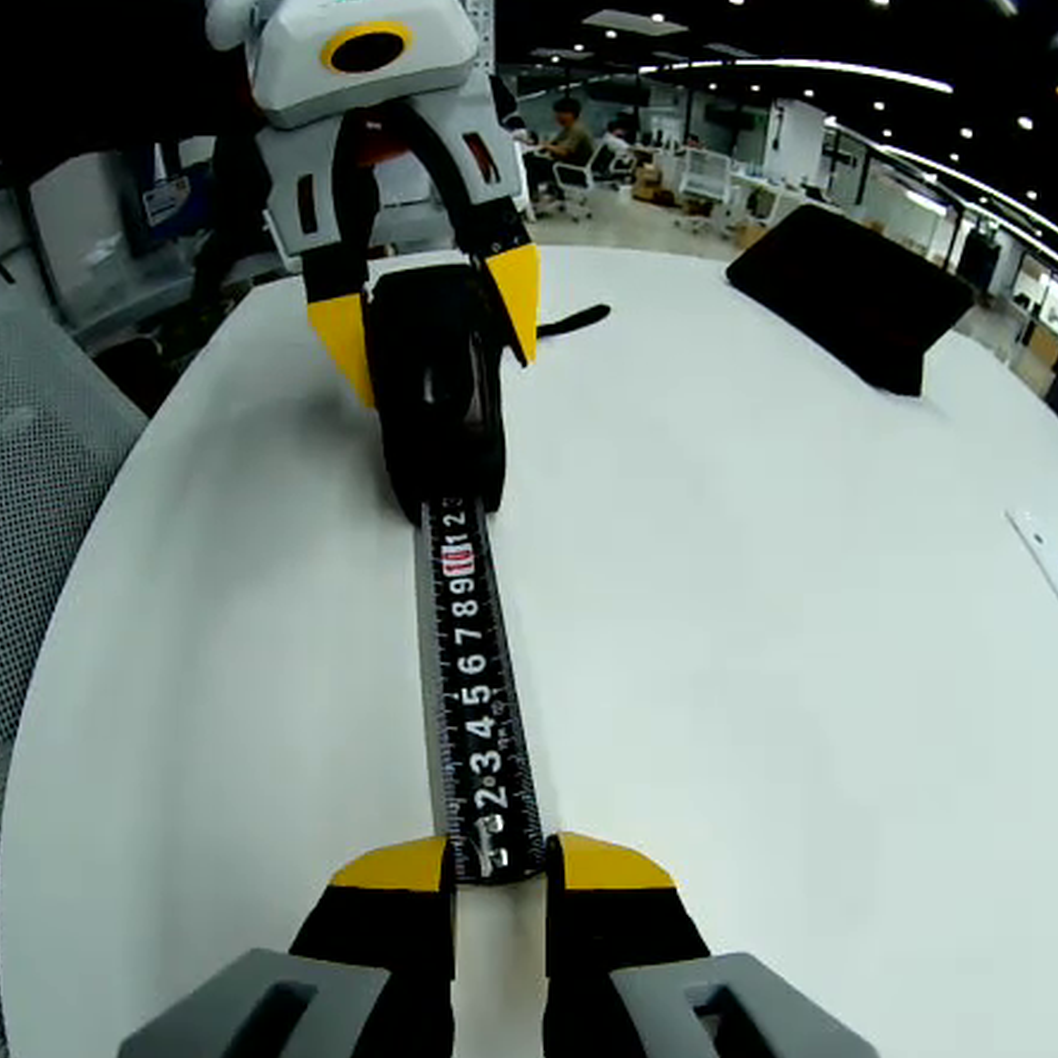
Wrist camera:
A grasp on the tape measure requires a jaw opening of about 2.4cm.
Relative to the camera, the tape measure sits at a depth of 11.4cm.
